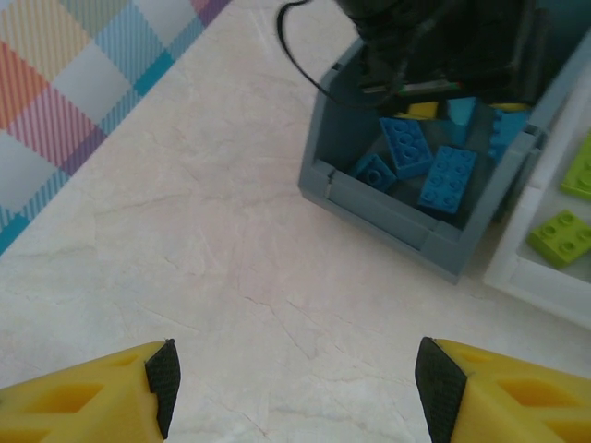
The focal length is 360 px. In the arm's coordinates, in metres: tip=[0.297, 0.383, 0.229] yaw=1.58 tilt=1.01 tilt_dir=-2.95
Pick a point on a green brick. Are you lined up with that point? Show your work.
Green brick: pixel (560, 240)
Where the gripper would land if lowered straight down: (374, 406)
Error right in the picture ≈ 0.150 m
Error up in the picture ≈ 0.104 m
Picture right, in the arm's axes = (cos(yaw), sin(yaw)) = (cos(1.58), sin(1.58)) = (-0.009, 1.000)
Picture up, in the arm's axes = (-sin(yaw), cos(yaw)) = (-1.000, -0.009)
Move = error right * picture right + error up * picture up = 0.150 * (-0.009, 1.000) + 0.104 * (-1.000, -0.009) = (-0.105, 0.149) m
Target = tip + move = (0.297, 0.383) + (-0.105, 0.149) = (0.192, 0.532) m
Length of the move = sqrt((-0.105)^2 + 0.149^2) = 0.182 m
Lined up (within 0.02 m)? 0.182 >= 0.02, so no
